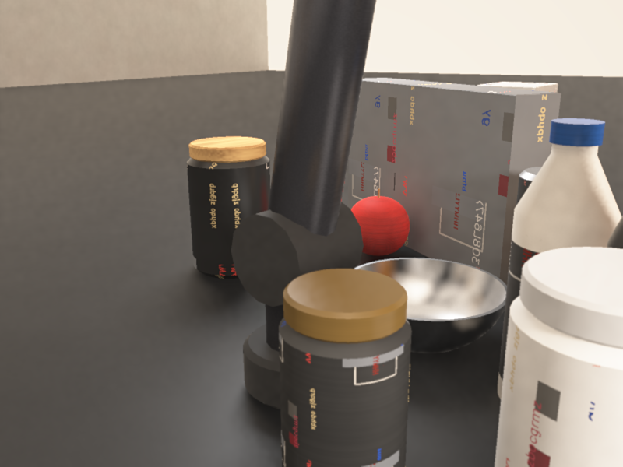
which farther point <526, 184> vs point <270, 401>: Point <526, 184>.
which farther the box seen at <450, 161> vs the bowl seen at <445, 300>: The box.
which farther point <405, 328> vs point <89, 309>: Point <89, 309>.
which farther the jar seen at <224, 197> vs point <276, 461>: The jar seen at <224, 197>.
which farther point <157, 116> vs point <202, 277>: Point <157, 116>.
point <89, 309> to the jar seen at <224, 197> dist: 0.166 meters.
